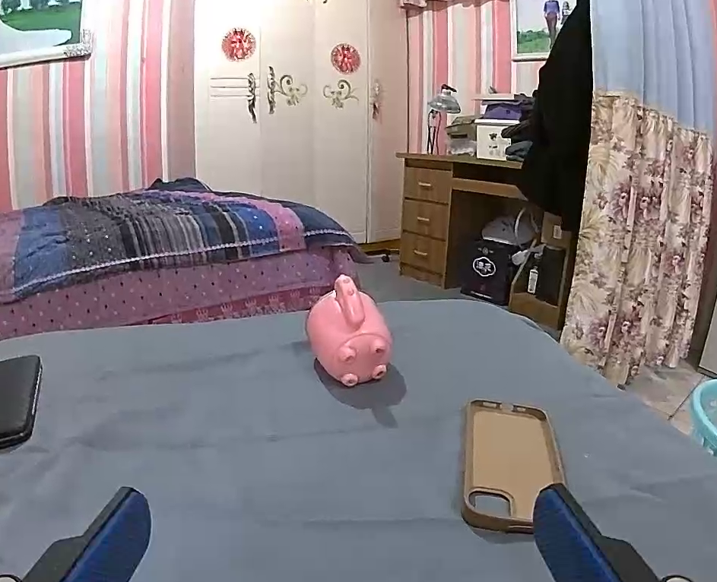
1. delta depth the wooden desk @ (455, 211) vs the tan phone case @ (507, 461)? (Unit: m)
2.18 m.
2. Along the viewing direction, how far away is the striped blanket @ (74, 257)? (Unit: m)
Roughly 1.06 m.
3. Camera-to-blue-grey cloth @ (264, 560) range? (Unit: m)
About 0.23 m.
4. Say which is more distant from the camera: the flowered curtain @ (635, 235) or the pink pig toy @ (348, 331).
The flowered curtain, it's more distant.
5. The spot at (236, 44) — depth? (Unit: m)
The depth is 2.45 m.
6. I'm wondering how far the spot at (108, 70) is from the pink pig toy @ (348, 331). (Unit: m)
~3.05 m
